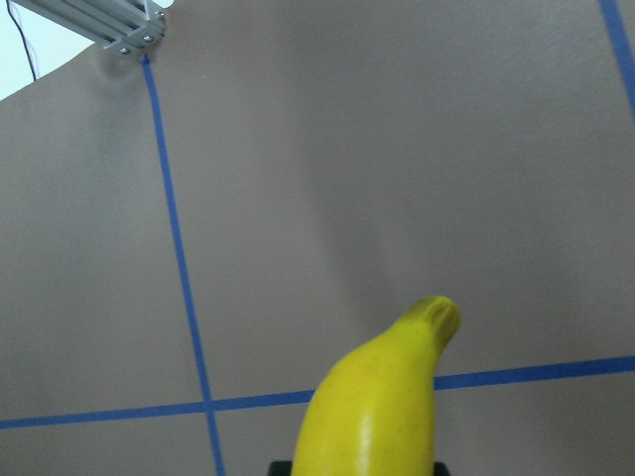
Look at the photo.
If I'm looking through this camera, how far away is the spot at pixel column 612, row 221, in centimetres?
29.2cm from the camera.
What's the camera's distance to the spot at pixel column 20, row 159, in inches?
Looks like 24.7in.
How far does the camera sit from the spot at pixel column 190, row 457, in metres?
Estimated at 0.471m.
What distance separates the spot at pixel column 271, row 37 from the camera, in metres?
The spot at pixel column 271, row 37 sits about 0.424m away.
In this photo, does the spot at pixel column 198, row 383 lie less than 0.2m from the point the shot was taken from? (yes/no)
no
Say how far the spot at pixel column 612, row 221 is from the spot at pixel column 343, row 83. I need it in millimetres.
Roughly 226mm.
